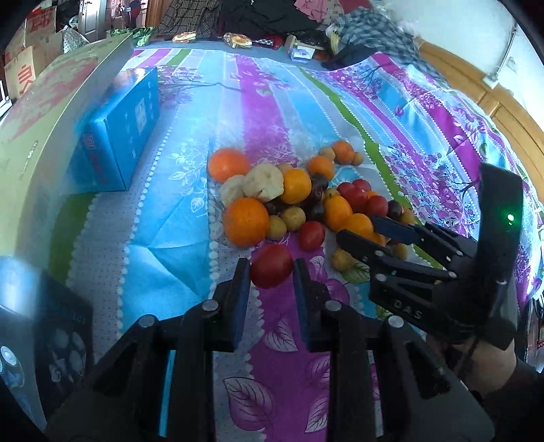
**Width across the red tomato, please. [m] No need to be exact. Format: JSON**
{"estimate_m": 0.03}

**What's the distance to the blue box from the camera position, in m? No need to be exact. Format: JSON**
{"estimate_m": 0.14}

